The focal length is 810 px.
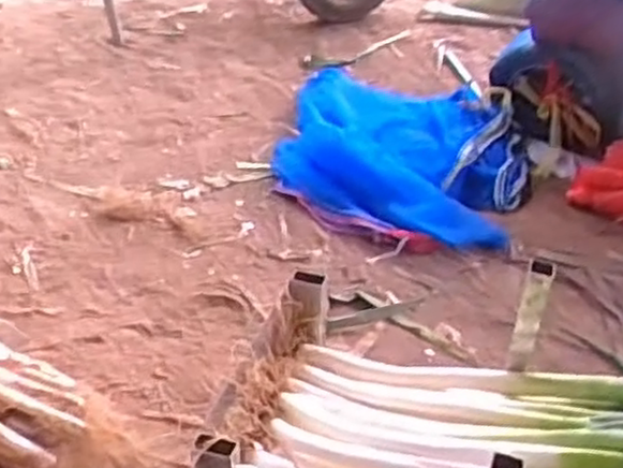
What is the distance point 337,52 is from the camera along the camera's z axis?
201.2cm

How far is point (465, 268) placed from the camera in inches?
52.24

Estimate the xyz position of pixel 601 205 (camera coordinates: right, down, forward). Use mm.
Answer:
(493, -48, 1373)

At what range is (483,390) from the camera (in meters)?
0.822

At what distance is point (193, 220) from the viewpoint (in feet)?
4.820

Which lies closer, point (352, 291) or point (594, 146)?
point (352, 291)

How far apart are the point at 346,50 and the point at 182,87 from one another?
0.427m

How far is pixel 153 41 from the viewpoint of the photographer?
6.833 feet

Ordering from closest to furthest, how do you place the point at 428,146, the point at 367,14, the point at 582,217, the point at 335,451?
the point at 335,451, the point at 582,217, the point at 428,146, the point at 367,14

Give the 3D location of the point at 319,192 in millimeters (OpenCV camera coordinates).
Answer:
(14, -76, 1492)

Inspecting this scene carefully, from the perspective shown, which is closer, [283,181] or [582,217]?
[582,217]

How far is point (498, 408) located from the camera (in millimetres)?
786

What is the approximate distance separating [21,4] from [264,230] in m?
1.260

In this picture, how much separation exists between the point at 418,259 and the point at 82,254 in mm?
585

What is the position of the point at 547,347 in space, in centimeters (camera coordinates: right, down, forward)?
(34.9, 16.7, 119.3)

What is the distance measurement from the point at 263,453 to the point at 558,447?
27.2 centimetres

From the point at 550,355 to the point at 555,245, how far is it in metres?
0.225

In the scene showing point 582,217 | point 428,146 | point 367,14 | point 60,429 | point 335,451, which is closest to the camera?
point 335,451

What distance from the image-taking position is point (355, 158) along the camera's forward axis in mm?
1512

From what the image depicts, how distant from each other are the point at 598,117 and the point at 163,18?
1.204m

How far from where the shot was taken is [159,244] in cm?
142.7

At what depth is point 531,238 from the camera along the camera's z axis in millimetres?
1371

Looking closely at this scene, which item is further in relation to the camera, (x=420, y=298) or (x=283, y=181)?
(x=283, y=181)
